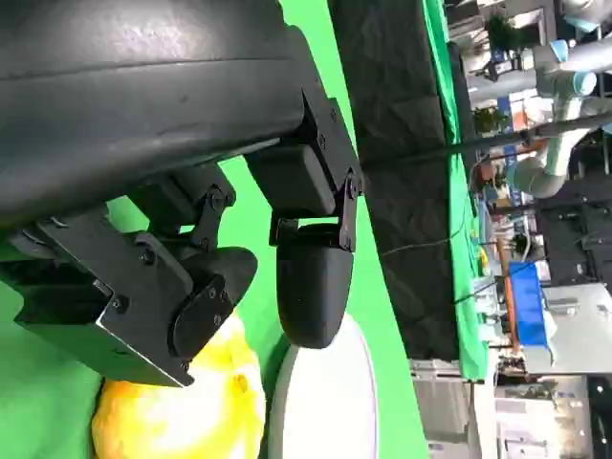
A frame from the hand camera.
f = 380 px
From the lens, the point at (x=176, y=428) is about 15.6 cm away.
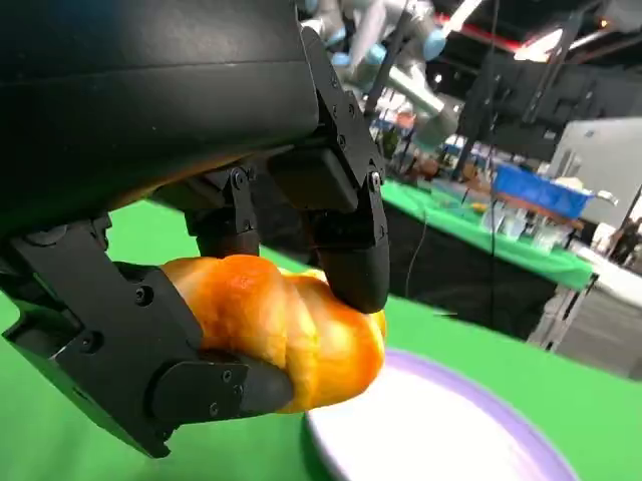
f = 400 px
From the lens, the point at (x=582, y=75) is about 203.4 cm away.
